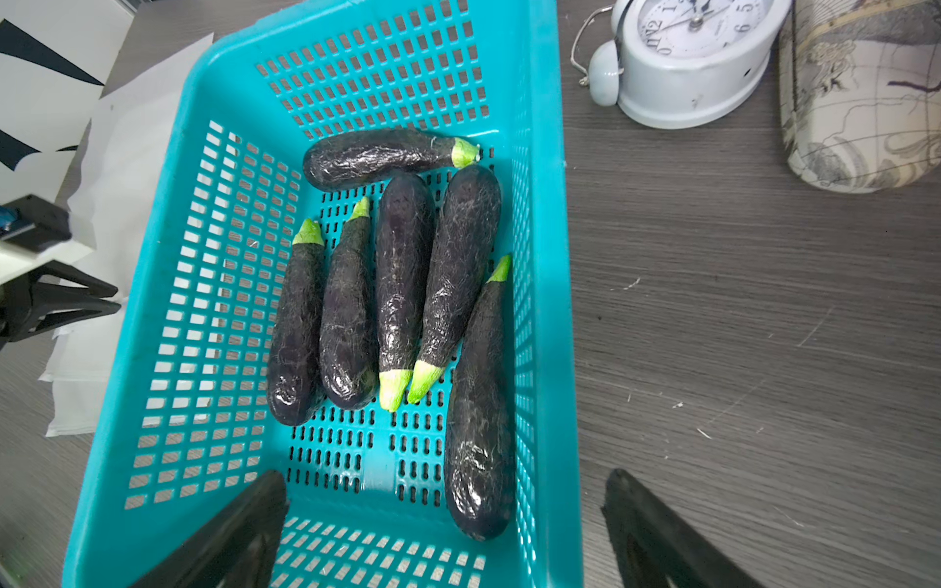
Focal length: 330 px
Which half of the picture (left or right) would you mask so that the alarm clock disappears? Return JSON.
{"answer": "right"}
Was the camera aimed too far left to have the alarm clock centred? Return JSON.
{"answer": "yes"}
